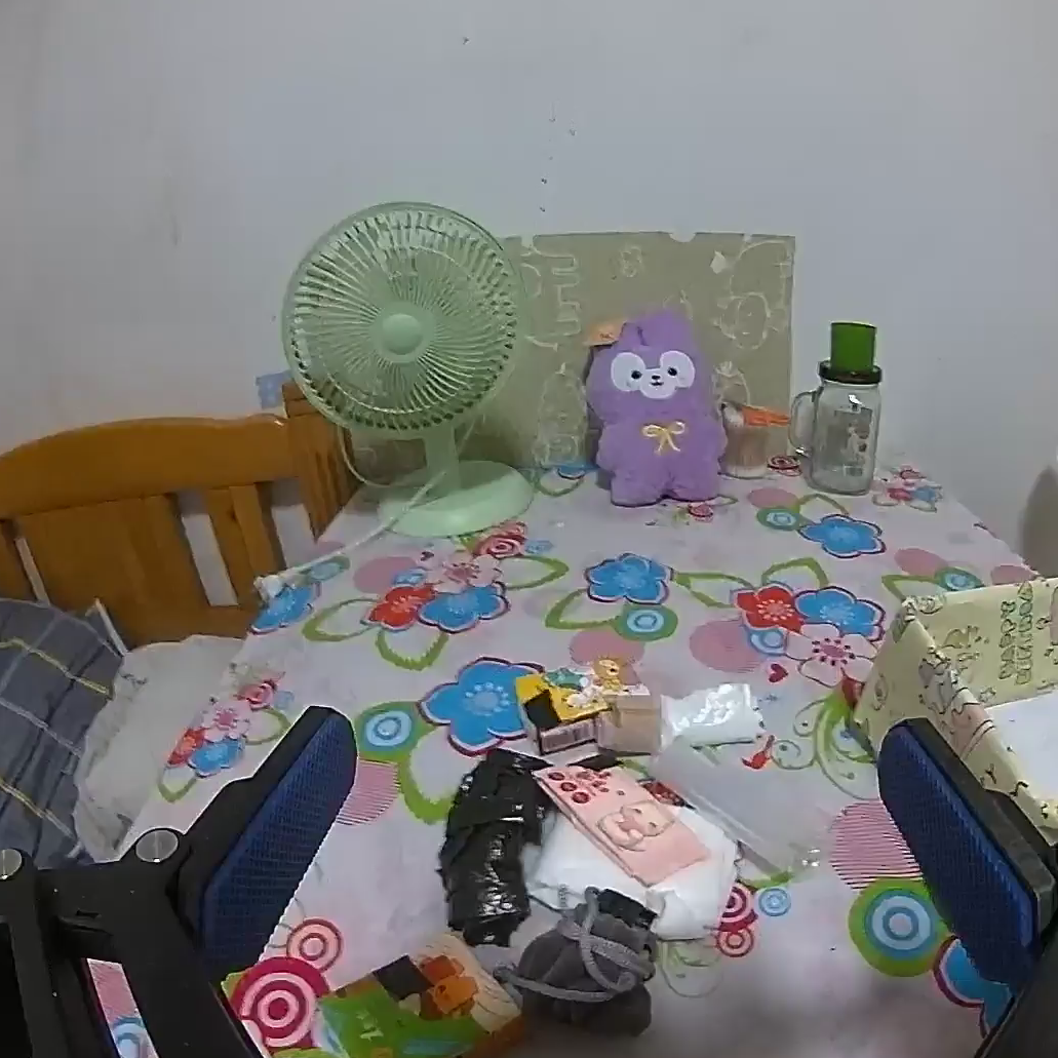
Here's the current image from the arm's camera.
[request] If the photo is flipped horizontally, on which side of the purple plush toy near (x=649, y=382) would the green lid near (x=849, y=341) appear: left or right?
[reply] left
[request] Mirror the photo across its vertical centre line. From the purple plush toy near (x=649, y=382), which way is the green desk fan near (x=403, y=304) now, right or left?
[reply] right
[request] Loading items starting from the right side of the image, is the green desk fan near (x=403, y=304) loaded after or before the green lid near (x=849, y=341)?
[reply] after
